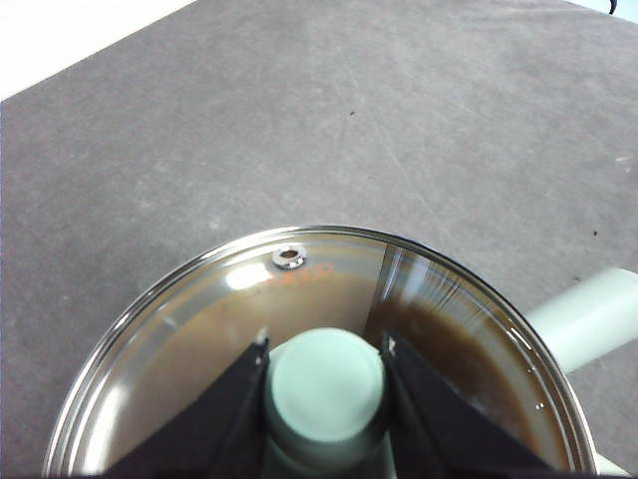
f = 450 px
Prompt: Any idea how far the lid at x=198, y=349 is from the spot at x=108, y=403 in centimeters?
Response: 3.1

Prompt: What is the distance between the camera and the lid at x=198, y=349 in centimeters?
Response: 15.4

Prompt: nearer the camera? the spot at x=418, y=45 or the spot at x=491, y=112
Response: spot at x=491, y=112

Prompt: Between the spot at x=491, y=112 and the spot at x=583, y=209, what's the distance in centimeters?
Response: 13.7

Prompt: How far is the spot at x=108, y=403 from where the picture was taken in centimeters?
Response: 14.2

